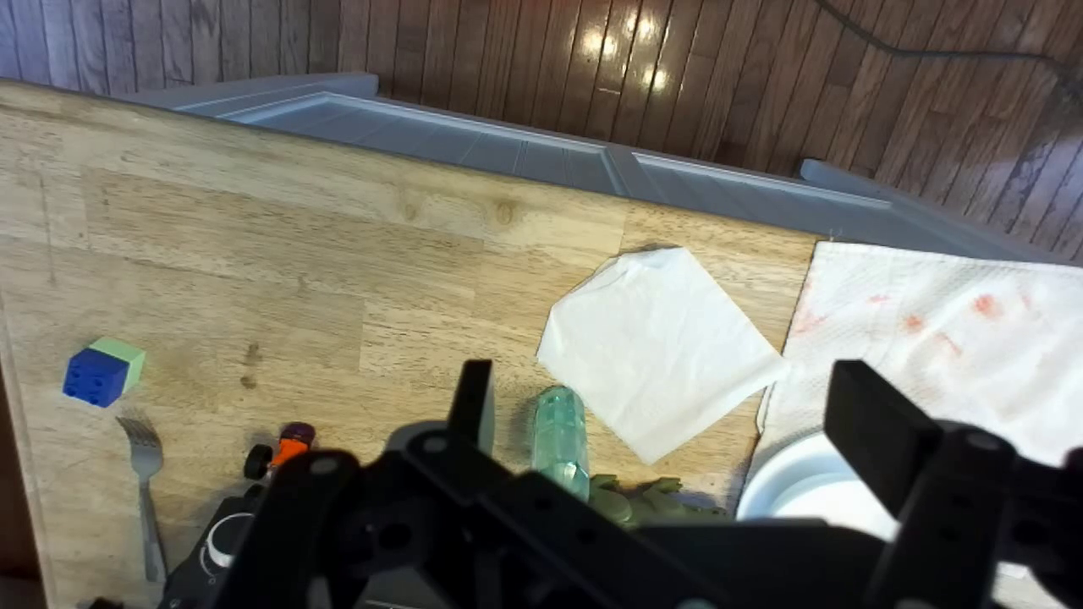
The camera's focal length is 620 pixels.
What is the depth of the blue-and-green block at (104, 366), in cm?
45.8
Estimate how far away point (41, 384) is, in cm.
50.2
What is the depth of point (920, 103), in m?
1.313
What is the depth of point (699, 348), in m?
0.488
